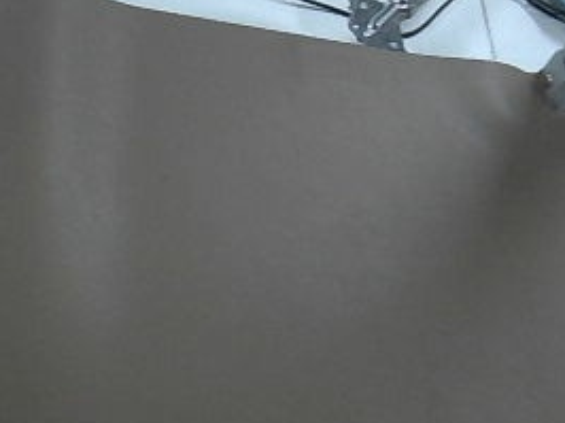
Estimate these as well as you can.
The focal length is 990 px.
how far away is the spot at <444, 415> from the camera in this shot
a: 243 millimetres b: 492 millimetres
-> b
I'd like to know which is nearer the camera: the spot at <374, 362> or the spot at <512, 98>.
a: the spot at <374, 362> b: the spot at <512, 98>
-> a
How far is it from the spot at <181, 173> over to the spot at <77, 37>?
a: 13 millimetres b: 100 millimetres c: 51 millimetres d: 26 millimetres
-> b
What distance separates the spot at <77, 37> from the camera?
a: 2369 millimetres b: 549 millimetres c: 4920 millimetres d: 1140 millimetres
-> b
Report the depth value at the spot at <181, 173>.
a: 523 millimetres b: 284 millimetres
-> a
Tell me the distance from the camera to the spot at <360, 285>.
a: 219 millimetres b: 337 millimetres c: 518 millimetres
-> c
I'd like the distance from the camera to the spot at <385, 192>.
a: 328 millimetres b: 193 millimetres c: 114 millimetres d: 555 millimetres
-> d
